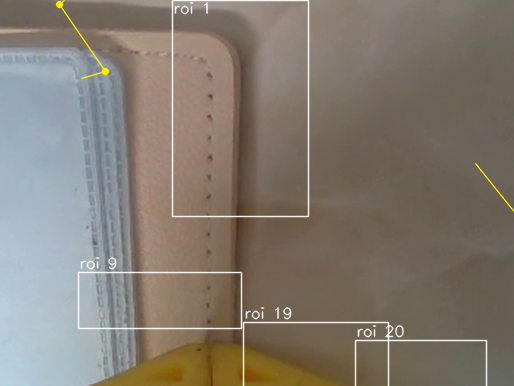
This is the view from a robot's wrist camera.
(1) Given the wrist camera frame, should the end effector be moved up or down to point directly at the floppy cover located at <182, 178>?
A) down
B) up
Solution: B
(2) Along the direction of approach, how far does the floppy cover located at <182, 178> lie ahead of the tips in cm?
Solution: 0.9 cm
